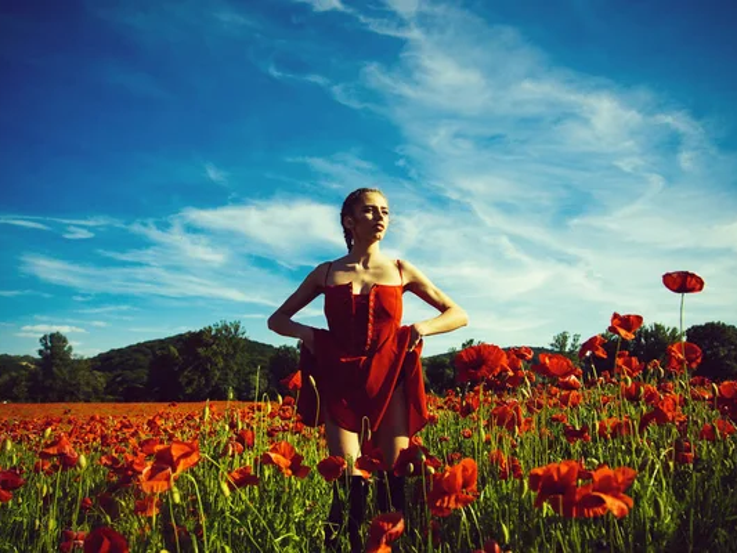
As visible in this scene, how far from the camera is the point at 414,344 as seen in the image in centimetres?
255

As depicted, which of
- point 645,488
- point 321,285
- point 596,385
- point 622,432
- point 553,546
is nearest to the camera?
point 553,546

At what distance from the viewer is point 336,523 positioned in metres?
2.26

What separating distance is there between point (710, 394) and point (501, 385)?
1.57 m

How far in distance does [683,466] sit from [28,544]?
332cm

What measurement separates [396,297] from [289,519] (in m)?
1.19

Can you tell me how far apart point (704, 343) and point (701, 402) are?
119ft

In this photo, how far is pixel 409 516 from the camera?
7.89 ft

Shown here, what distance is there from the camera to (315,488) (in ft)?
9.71

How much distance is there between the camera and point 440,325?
2580 millimetres

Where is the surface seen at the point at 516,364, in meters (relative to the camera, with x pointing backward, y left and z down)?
(-2.64, -0.79, 0.47)

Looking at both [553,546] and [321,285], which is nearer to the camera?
[553,546]

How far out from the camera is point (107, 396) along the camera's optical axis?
5534cm

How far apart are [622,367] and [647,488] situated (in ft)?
5.63

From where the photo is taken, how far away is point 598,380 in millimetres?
3857

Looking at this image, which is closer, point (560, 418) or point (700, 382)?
point (560, 418)

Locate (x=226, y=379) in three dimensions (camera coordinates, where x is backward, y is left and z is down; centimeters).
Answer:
(-4681, 1366, 989)

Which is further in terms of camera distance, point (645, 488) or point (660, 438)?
point (660, 438)

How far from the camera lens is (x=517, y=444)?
289 centimetres

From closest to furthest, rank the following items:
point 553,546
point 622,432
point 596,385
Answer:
point 553,546 → point 622,432 → point 596,385

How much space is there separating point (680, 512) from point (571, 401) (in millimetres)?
1484

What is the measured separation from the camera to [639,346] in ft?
99.6

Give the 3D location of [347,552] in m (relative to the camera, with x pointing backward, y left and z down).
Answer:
(-2.09, 0.09, 1.18)
